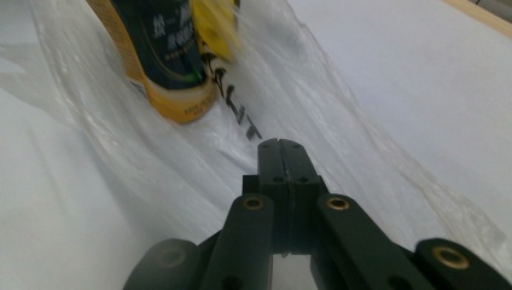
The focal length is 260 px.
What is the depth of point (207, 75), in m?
0.187
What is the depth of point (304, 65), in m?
0.225
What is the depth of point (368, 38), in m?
0.260
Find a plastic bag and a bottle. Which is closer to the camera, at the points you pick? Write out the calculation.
Plastic bag: pixel (180, 164), depth ≈ 18.4 cm
Bottle: pixel (147, 25), depth ≈ 13.1 cm
Depths: 13.1 < 18.4
Closer to the camera: bottle
